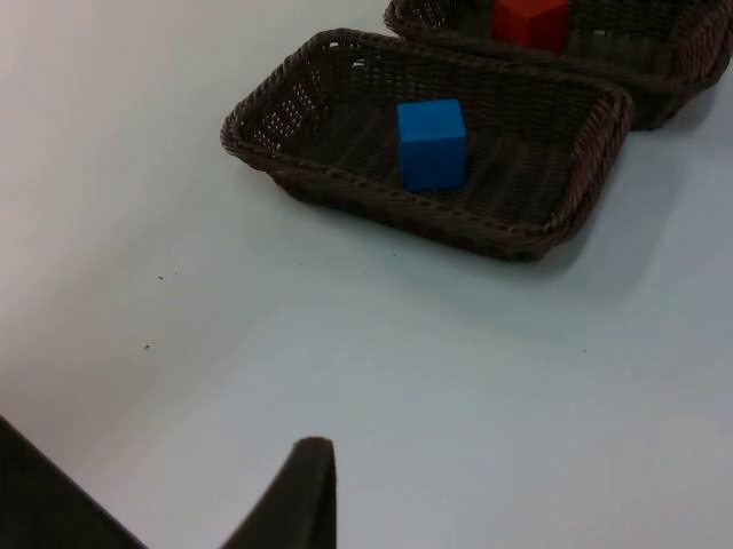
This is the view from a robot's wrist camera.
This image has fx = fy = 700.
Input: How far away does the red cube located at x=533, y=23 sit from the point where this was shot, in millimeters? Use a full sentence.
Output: In this image, the depth of the red cube located at x=533, y=23 is roughly 623 millimeters.
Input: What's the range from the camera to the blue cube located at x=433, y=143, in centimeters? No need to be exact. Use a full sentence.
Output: From the viewpoint of this photo, the blue cube located at x=433, y=143 is 53 centimeters away.
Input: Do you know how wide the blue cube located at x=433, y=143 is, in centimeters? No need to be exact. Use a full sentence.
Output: A grasp on the blue cube located at x=433, y=143 requires a jaw opening of about 5 centimeters.
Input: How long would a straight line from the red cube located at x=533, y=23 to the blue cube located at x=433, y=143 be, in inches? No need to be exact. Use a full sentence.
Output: The vector from the red cube located at x=533, y=23 to the blue cube located at x=433, y=143 has a length of 7 inches.
